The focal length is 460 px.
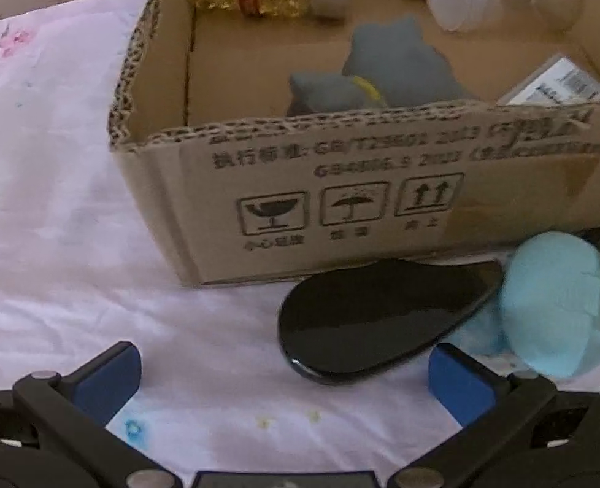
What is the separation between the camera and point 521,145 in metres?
0.121

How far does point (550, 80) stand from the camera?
0.199 meters

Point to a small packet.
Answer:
[557, 88]

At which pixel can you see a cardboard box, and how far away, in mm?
[413, 169], 124 mm

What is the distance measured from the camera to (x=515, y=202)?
146mm

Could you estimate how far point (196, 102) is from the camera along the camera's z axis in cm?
20.0

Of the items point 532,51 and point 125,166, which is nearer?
point 125,166

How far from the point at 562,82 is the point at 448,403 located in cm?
17.7

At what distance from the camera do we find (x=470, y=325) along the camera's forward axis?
159mm

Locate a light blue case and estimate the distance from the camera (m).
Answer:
(561,302), 0.142 m

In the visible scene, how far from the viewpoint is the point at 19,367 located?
14.4cm

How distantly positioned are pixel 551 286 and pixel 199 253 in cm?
12.3

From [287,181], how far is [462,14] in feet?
0.588

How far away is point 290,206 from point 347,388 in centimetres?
6.4

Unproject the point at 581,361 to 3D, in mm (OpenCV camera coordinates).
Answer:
(99, 41, 135)

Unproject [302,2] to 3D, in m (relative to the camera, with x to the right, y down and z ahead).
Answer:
(0.002, -0.130, 0.222)

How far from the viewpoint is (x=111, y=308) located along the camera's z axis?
16.0 centimetres

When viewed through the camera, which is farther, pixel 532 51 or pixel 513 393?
pixel 532 51

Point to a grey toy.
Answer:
(383, 71)

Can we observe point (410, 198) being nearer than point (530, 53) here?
Yes

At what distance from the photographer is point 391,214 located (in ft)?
0.462
